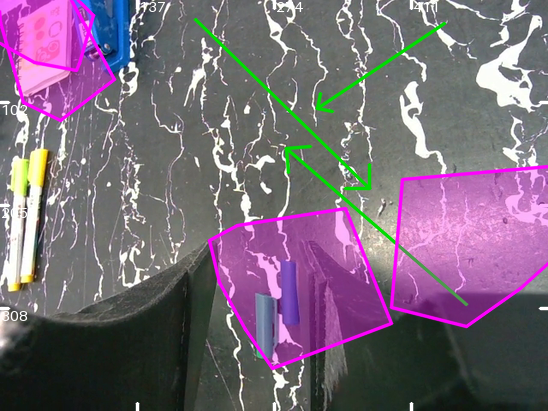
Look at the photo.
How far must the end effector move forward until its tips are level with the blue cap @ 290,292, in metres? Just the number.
0.014
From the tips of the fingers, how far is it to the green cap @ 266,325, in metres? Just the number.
0.095
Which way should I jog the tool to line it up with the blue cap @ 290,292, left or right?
right
